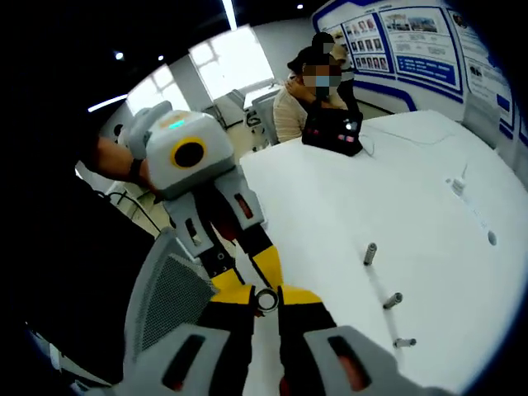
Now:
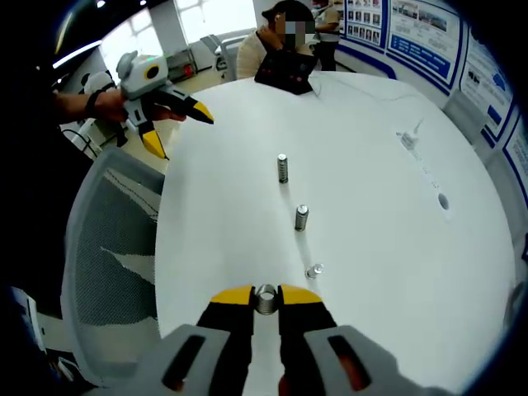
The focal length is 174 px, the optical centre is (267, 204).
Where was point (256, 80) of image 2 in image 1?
[303, 142]
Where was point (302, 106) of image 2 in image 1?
[358, 169]
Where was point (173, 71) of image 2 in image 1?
hidden
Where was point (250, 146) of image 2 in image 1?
[324, 226]
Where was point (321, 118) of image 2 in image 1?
[382, 182]
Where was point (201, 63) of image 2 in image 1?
[229, 118]
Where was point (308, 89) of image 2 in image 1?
[359, 148]
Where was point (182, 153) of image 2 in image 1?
hidden
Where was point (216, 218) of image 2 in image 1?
hidden
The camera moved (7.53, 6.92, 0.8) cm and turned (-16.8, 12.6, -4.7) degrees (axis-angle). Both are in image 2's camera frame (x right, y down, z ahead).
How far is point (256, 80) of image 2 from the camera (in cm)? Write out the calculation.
Same point in image 1: (303, 142)
Lens distortion: too large to triangulate
Depth ≈ 52.6 cm
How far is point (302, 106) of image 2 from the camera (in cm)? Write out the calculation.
Same point in image 1: (358, 169)
Lens distortion: too large to triangulate
Depth ≈ 41.2 cm
